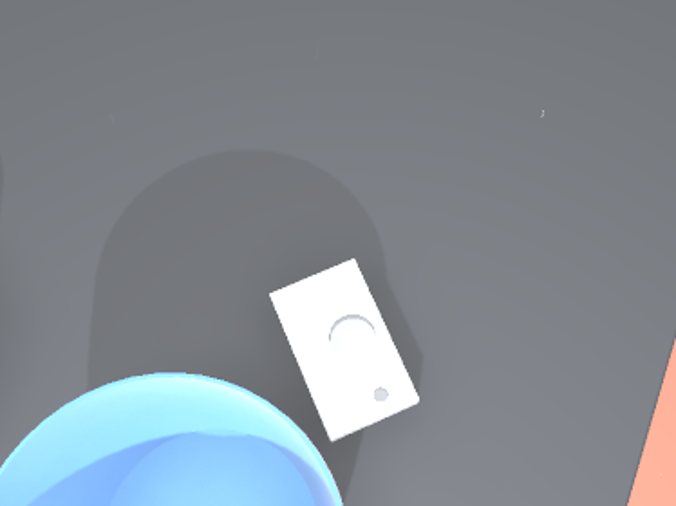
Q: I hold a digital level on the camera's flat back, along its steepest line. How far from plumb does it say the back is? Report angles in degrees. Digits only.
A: 70
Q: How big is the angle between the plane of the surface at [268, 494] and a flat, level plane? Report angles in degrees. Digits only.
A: 0
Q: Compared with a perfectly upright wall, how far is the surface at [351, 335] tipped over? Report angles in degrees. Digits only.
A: 90
